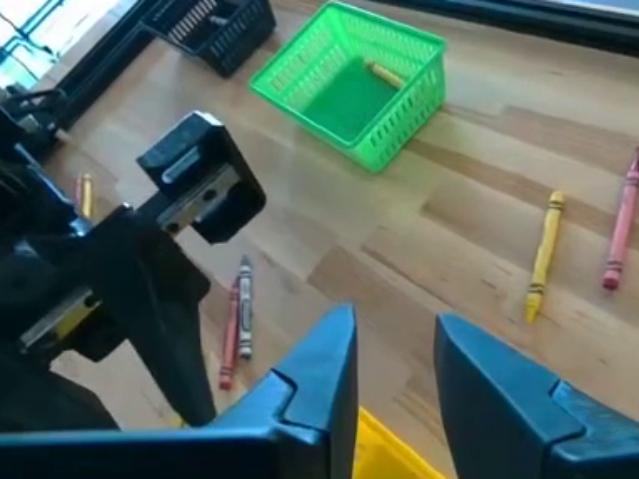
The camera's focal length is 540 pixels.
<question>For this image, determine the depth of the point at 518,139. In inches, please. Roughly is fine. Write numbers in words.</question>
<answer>sixteen inches</answer>
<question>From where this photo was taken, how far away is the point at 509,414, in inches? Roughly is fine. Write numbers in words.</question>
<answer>three inches</answer>
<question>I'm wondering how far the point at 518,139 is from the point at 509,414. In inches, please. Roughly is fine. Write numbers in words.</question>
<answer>fourteen inches</answer>
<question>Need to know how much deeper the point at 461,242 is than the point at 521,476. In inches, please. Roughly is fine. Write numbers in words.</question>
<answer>twelve inches</answer>
